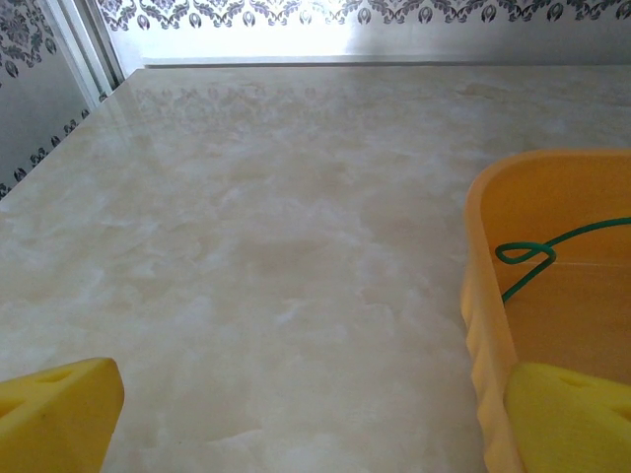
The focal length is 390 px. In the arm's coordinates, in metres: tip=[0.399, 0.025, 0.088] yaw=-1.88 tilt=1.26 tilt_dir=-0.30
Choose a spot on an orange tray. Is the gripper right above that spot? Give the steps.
Orange tray: pixel (568, 320)
Where the gripper would land: below the image
Gap right in the image ≈ 0.116 m
Gap up in the image ≈ 0.058 m
Image right, in the arm's axes = (cos(yaw), sin(yaw)) = (cos(-1.88), sin(-1.88)) = (-0.304, -0.953)
Image up, in the arm's axes = (-sin(yaw), cos(yaw)) = (0.953, -0.304)
Move = gap right × image right + gap up × image up = 0.116 × (-0.304, -0.953) + 0.058 × (0.953, -0.304) = (0.020, -0.128) m
Target = tip + move = (0.399, 0.025) + (0.020, -0.128) = (0.419, -0.103) m
Distance to move = √(0.020² + (-0.128)²) = 0.130 m
Lined up (within 0.02 m)? 0.130 ≥ 0.02, so no
